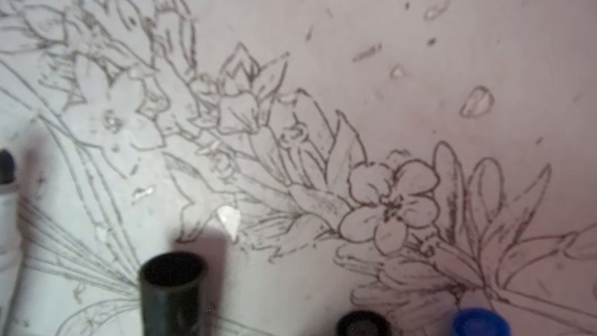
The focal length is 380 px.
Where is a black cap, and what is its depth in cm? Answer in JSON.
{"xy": [174, 273], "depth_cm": 8.4}
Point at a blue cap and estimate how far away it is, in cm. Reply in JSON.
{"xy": [480, 326], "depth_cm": 8.4}
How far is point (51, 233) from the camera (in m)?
0.088
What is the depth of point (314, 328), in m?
0.093
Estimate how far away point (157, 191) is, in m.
0.084
